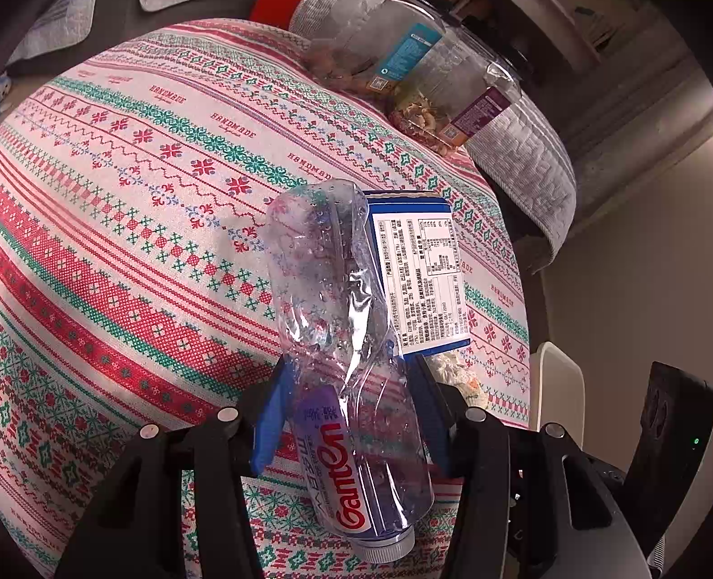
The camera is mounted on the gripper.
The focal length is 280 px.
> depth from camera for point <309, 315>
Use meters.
About 0.098 m.
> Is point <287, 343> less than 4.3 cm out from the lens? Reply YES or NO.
NO
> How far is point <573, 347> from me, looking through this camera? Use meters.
It's roughly 0.593 m from the lens.
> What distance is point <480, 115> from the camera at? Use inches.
About 9.3 in from the camera.
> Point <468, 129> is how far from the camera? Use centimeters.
The camera is 25.8 cm from point <468, 129>.
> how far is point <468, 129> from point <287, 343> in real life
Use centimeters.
It comes to 29.8 cm.
